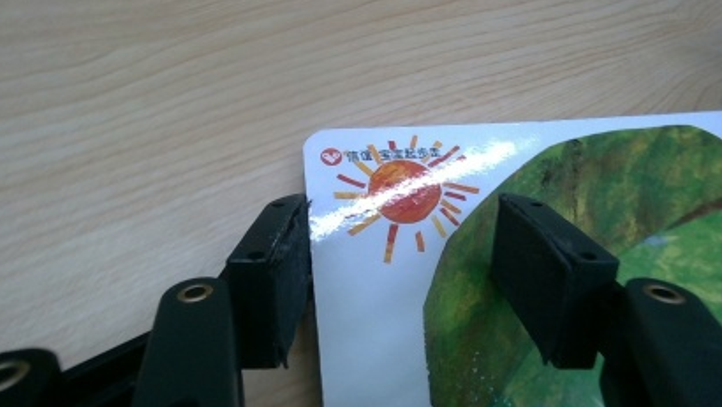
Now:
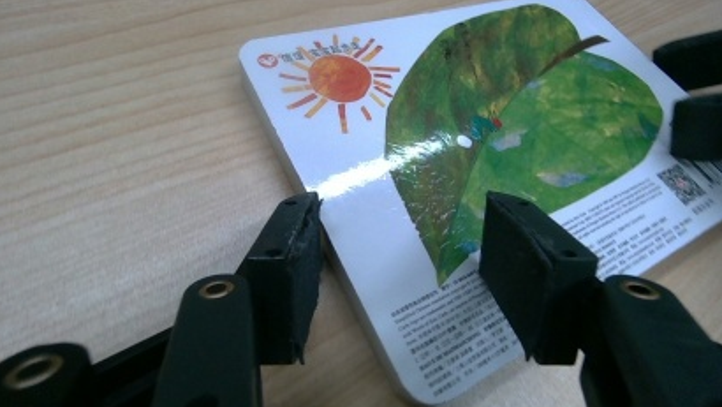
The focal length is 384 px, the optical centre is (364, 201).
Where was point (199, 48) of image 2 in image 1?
[384, 29]
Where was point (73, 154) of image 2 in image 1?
[316, 105]
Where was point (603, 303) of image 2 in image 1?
on the gripper
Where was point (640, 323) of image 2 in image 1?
on the gripper
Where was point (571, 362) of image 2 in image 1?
on the gripper
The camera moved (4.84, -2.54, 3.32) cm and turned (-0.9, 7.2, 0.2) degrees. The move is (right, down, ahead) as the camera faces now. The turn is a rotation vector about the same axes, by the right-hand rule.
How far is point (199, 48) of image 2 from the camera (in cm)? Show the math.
Same point in image 1: (384, 29)
Lens distortion: small
With the camera's turn undone = (384, 29) rotated by (0.9, -7.2, -0.2) degrees = (335, 21)
Parallax in x = 335 − 199 = 136 px
Pixels from centre = 335 − 364 = -29 px
Depth = (focal length × move right − pixels from centre × move ahead) / parallax = (384 × 4.84 − (-29) × 3.32) / 136 = (1858.56 − (-96.28)) / 136 = 1954.84 / 136 = 14.4 cm
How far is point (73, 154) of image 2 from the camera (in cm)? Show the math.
Same point in image 1: (316, 105)
Lens distortion: small
With the camera's turn undone = (316, 105) rotated by (0.9, -7.2, -0.2) degrees = (265, 96)
Parallax in x = 265 − 73 = 192 px
Pixels from centre = 265 − 364 = -99 px
Depth = (focal length × move right − pixels from centre × move ahead) / parallax = (384 × 4.84 − (-99) × 3.32) / 192 = (1858.56 − (-328.68)) / 192 = 2187.24 / 192 = 11.4 cm
